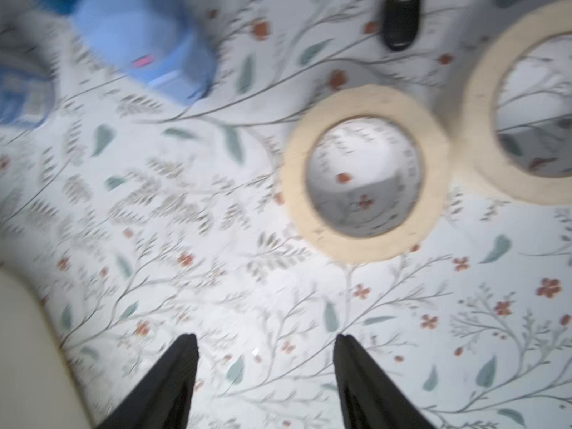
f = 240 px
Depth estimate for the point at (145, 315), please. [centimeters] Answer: 24 cm
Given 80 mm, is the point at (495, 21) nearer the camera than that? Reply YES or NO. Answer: NO
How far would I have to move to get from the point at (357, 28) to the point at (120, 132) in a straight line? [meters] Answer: 0.22 m
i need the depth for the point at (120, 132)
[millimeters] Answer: 217 mm
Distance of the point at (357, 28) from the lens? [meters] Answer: 0.19 m
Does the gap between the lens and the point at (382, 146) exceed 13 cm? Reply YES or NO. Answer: YES
